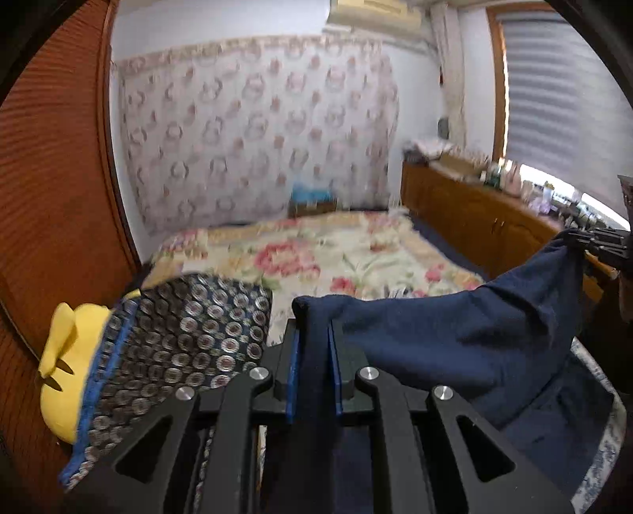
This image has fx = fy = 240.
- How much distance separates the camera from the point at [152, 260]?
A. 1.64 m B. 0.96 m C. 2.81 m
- B
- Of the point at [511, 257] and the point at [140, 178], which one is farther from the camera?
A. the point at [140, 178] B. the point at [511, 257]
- A
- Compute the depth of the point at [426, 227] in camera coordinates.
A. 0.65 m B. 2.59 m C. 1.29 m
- C
